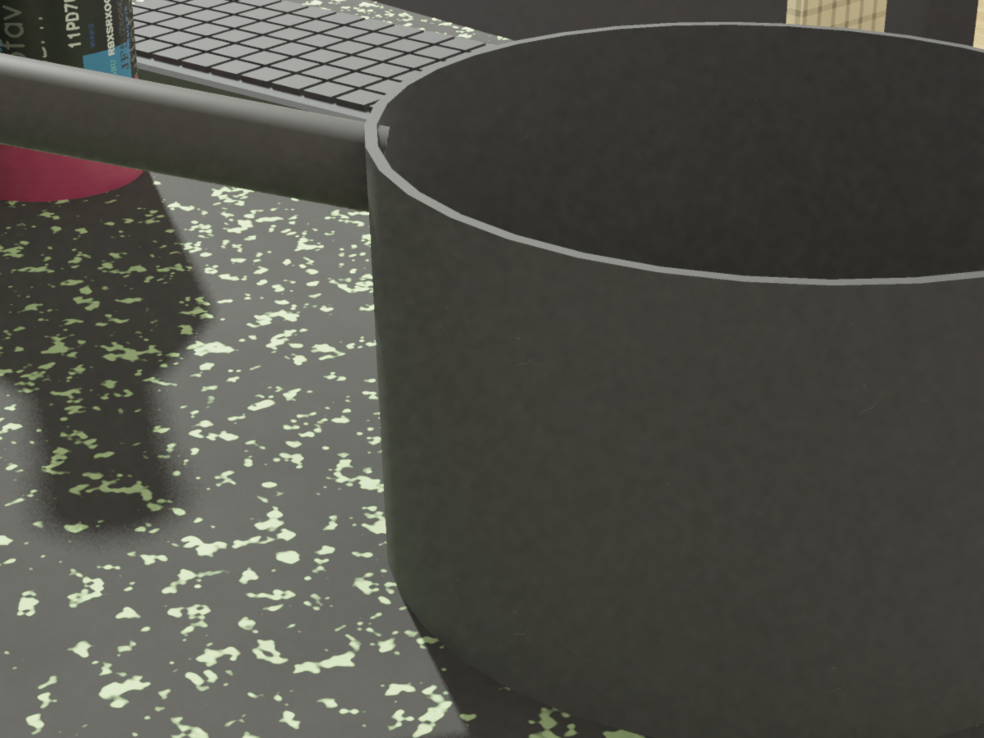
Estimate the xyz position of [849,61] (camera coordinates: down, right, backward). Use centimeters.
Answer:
(-8.9, 10.4, -54.1)

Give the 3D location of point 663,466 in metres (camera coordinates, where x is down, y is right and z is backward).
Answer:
(0.021, 0.036, -0.391)

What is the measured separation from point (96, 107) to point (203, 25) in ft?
1.58

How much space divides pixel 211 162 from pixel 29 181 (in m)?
0.31

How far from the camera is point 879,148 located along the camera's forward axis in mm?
547

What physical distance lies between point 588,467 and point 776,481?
4.1 cm

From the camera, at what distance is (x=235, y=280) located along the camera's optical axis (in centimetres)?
66.6

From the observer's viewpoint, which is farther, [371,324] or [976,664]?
[371,324]

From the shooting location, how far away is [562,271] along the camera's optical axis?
1.254 ft

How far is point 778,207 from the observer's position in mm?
565

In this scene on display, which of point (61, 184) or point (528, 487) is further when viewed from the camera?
point (61, 184)

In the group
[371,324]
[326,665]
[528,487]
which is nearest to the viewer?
[528,487]

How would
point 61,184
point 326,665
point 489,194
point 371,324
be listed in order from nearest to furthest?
point 326,665, point 489,194, point 371,324, point 61,184

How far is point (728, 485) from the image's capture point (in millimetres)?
389

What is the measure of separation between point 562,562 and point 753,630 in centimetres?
4.5

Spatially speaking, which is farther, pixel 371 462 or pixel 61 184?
pixel 61 184

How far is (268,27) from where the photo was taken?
912 mm

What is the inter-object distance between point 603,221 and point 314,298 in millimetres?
132

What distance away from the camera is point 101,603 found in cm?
47.2

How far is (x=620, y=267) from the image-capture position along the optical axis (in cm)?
37.5

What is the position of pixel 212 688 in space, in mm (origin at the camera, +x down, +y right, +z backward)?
(75, -66, -439)

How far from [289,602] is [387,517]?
0.03m

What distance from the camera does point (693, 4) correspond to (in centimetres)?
370.8
